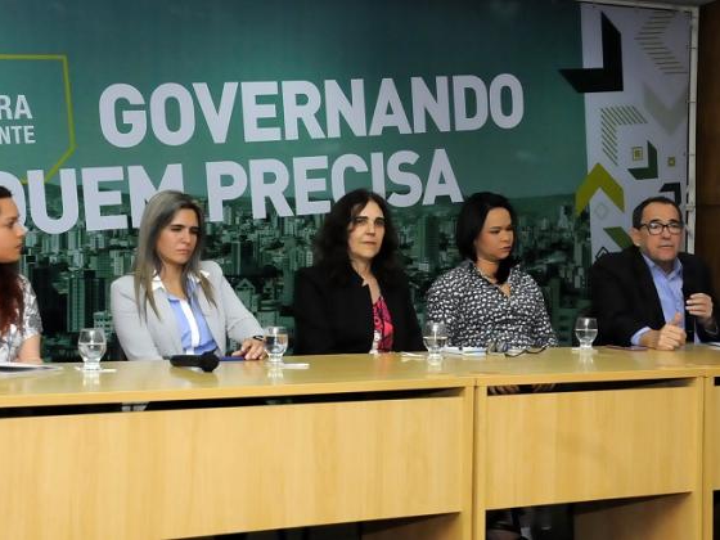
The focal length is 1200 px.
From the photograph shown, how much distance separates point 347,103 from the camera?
5.90 meters

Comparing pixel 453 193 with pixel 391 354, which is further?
pixel 453 193

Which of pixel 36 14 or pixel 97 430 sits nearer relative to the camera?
pixel 97 430

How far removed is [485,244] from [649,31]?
2.49m

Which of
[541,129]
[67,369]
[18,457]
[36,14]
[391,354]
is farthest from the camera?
[541,129]

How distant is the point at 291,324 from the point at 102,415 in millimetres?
3091

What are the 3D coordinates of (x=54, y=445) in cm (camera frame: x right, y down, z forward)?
(-71, 41, 279)

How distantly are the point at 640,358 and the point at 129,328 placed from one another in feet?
5.60

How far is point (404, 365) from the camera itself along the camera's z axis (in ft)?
11.7

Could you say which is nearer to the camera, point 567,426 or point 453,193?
point 567,426

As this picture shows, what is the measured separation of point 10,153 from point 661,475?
123 inches

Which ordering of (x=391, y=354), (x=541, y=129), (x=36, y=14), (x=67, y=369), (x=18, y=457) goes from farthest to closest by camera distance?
(x=541, y=129)
(x=36, y=14)
(x=391, y=354)
(x=67, y=369)
(x=18, y=457)

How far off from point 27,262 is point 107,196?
18.1 inches

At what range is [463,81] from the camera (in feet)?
20.2

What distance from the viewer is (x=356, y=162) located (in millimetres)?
5914

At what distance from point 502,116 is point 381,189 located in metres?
0.80

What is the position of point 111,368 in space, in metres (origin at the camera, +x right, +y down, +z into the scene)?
(-0.69, 0.27, 3.34)

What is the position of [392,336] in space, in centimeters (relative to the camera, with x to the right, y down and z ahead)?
(12, 25, 454)

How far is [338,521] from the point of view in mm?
3153

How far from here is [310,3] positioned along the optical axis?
584cm

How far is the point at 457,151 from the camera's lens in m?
6.16

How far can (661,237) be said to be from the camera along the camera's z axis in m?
4.65

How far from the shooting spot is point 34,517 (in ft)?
9.05
